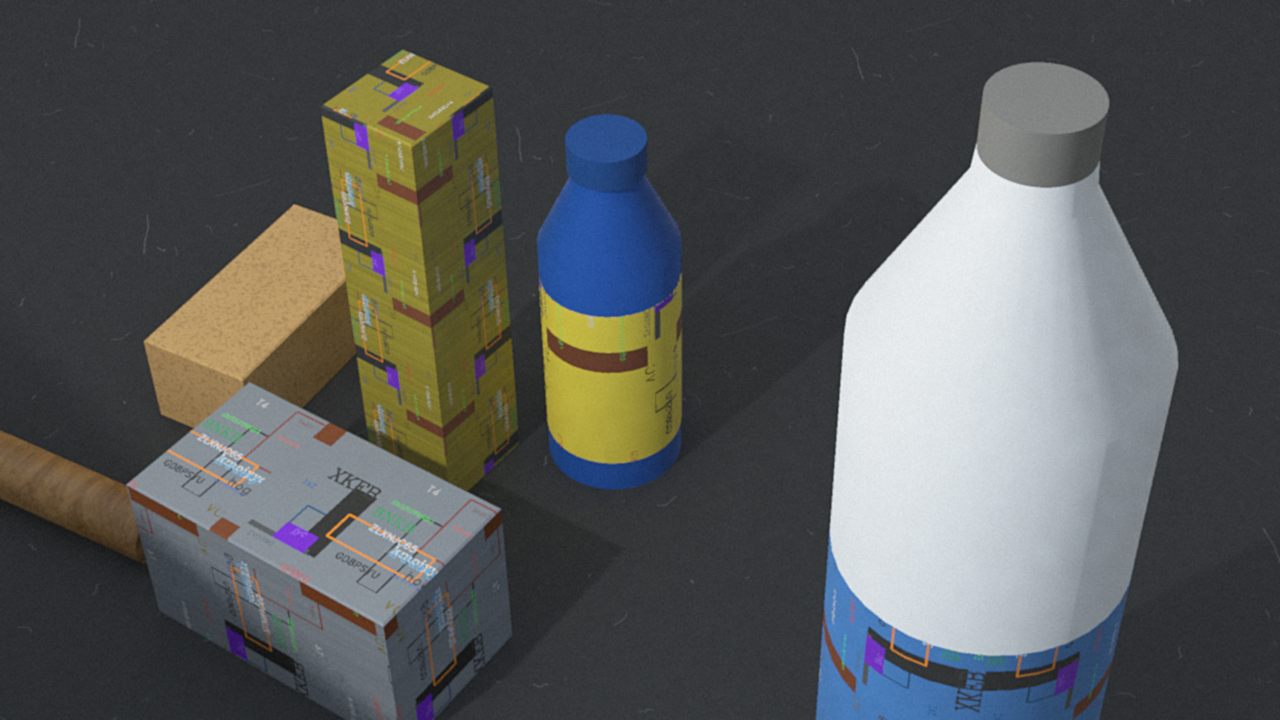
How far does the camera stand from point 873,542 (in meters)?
0.55

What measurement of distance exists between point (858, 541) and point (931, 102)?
50.3 cm

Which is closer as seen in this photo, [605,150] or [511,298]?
[605,150]

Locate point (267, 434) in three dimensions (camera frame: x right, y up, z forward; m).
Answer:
(-0.138, -0.028, 0.746)

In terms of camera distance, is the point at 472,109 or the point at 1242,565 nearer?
the point at 472,109

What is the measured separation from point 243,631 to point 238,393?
0.295ft

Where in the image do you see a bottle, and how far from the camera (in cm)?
(611,312), 75.8 cm

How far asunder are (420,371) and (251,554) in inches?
4.20

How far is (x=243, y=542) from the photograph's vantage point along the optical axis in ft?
2.32

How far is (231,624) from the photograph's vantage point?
74.6cm

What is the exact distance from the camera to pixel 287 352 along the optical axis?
834 mm

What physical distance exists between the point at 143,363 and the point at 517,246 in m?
0.18

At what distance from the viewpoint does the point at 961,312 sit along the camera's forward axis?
502 millimetres

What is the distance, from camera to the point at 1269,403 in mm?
854

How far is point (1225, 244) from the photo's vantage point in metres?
0.93

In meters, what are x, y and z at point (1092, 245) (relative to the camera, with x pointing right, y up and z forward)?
(0.112, 0.028, 0.496)

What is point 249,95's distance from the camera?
3.391ft
